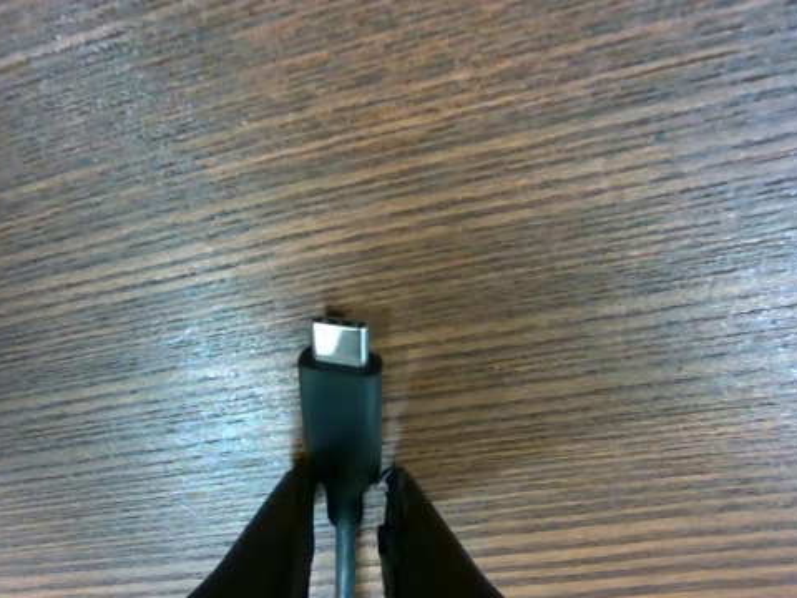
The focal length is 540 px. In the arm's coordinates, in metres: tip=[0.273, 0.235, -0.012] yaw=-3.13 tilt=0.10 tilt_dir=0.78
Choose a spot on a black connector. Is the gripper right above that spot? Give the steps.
Black connector: pixel (339, 362)
Going straight down, the gripper lands at: (348, 495)
Offset right in the picture ≈ -0.002 m
Offset up in the picture ≈ 0.029 m
Picture right, in the arm's axes = (cos(yaw), sin(yaw)) = (cos(-3.13), sin(-3.13)) = (-1.000, -0.012)
Picture up, in the arm's axes = (-sin(yaw), cos(yaw)) = (0.012, -1.000)
Move = offset right * picture right + offset up * picture up = -0.002 * (-1.000, -0.012) + 0.029 * (0.012, -1.000) = (0.002, -0.029) m
Target = tip + move = (0.273, 0.235) + (0.002, -0.029) = (0.275, 0.206) m
Distance to move = sqrt(0.002^2 + (-0.029)^2) = 0.029 m
Lined up (within 0.02 m)? 0.029 >= 0.02, so no
